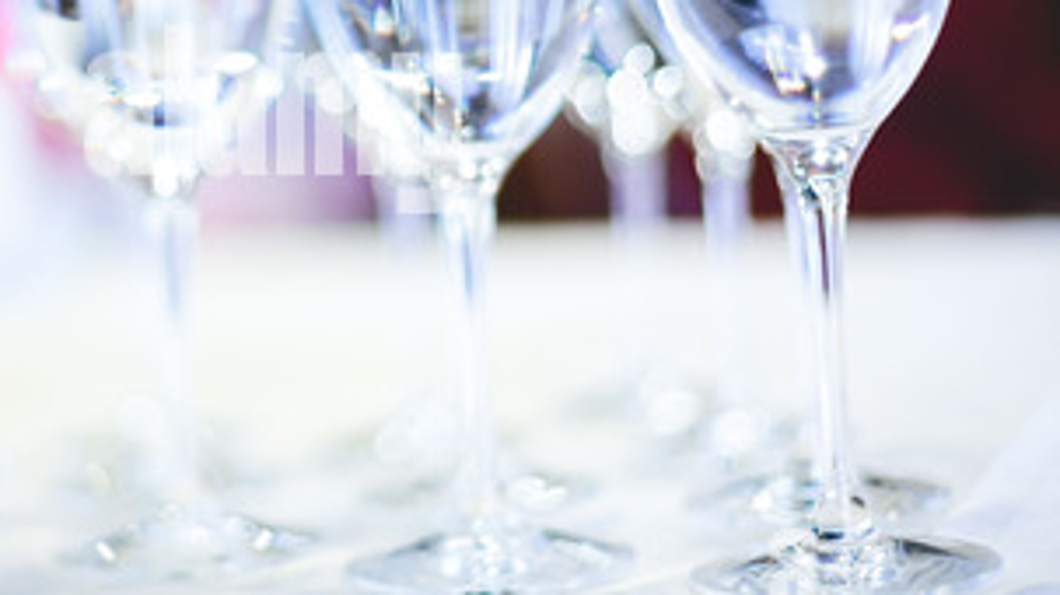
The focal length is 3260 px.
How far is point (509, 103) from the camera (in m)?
0.737
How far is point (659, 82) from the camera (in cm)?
104.6
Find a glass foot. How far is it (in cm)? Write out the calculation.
Location: (844, 572)
Endpoints: (694, 586), (998, 561)
Size in the image = sqrt((998 - 694)^2 + (586 - 561)^2) = 305 px
Physical size ≈ 6.5 cm
Depth = focal length * physical size / size in the image = 3260 * 6.5 / 305 = 69.5 cm
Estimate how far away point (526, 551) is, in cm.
74.0
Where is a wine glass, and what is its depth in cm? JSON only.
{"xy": [813, 33], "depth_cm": 67.9}
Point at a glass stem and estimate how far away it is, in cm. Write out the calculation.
Location: (827, 330)
Endpoints: (813, 148), (841, 544)
Size in the image = sqrt((841 - 813)^2 + (544 - 148)^2) = 397 px
Physical size ≈ 8.6 cm
Depth = focal length * physical size / size in the image = 3260 * 8.6 / 397 = 70.6 cm
